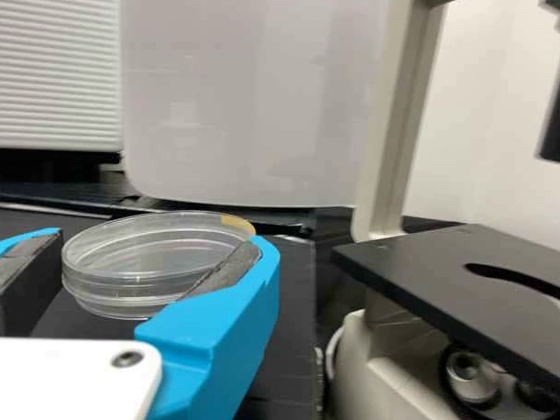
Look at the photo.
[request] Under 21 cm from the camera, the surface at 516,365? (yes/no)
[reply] Yes
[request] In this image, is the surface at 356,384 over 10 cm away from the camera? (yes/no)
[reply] Yes
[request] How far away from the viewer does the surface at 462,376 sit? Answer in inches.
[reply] 9
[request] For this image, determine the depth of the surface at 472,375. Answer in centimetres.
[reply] 23
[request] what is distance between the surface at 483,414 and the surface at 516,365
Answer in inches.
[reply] 3
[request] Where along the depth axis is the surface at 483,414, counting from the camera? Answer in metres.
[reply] 0.22
